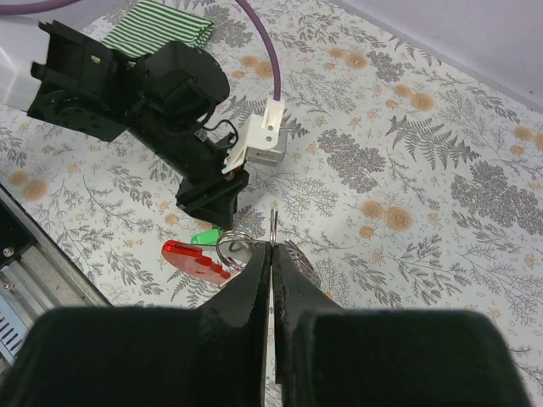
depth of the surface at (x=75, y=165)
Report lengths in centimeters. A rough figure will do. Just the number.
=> 55
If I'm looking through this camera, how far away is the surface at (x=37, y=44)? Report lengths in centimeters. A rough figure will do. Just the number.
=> 26
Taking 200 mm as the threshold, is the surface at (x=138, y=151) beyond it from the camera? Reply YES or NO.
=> YES
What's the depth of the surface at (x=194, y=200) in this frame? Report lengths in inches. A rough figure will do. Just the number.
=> 16
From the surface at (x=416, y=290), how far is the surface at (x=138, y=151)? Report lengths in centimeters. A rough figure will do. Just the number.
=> 49
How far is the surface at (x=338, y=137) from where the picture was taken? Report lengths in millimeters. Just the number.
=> 566
